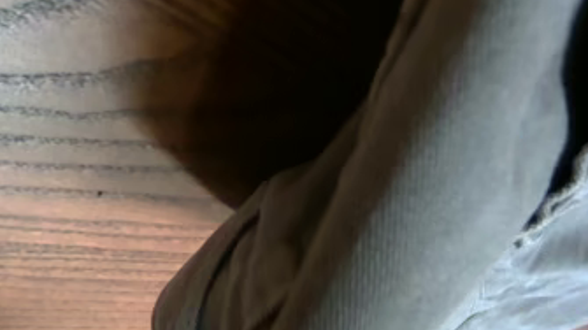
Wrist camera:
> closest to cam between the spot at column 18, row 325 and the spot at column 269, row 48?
The spot at column 269, row 48.
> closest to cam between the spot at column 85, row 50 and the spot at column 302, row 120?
The spot at column 85, row 50.
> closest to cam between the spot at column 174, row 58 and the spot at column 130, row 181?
The spot at column 174, row 58.
